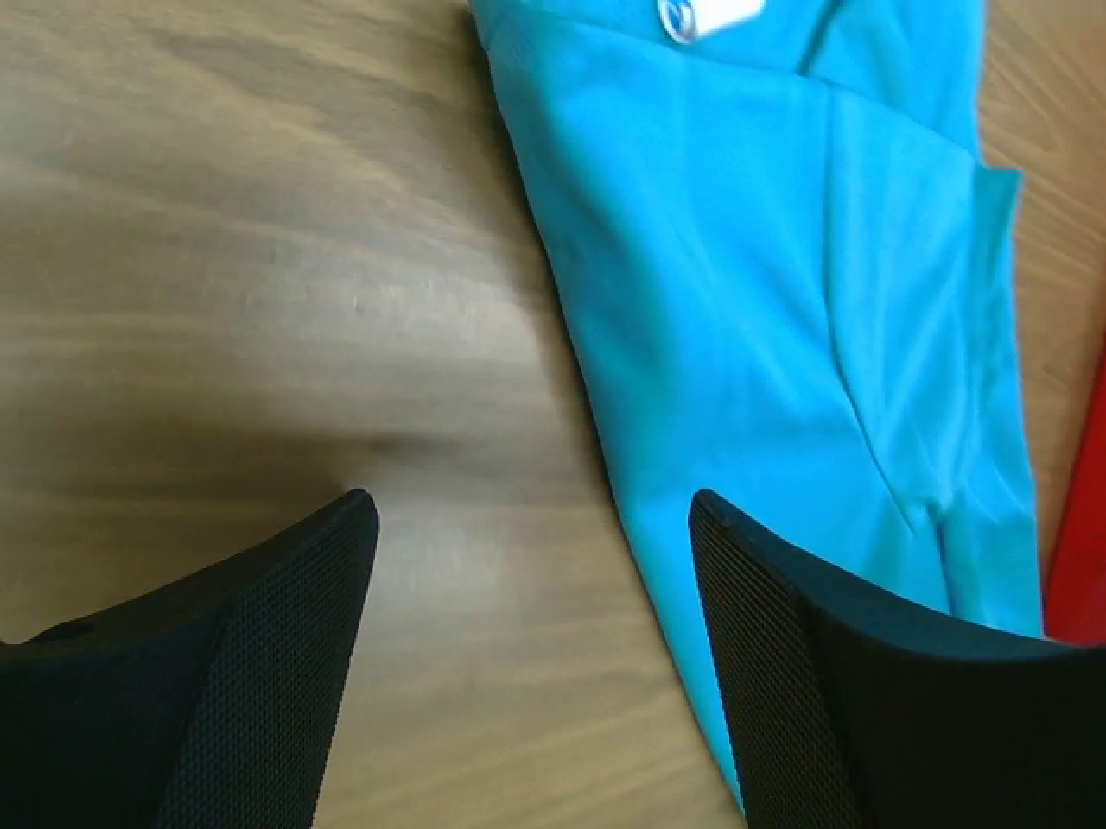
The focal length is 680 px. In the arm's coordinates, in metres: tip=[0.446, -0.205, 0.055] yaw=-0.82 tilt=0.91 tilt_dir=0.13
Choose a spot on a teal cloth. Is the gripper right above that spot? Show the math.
Teal cloth: pixel (773, 216)
Where the gripper would land: (462, 479)
Gap right in the image: about 0.093 m
Gap up in the image: about 0.069 m
Image right, in the arm's axes = (cos(yaw), sin(yaw)) = (cos(-0.82), sin(-0.82)) = (0.682, -0.731)
Image up, in the arm's axes = (-sin(yaw), cos(yaw)) = (0.731, 0.682)
Move = gap right * image right + gap up * image up = 0.093 * (0.682, -0.731) + 0.069 * (0.731, 0.682) = (0.114, -0.021) m
Target = tip + move = (0.446, -0.205) + (0.114, -0.021) = (0.560, -0.226) m
Length of the move = sqrt(0.114^2 + (-0.021)^2) = 0.116 m
Lined up (within 0.02 m)? 0.116 >= 0.02, so no
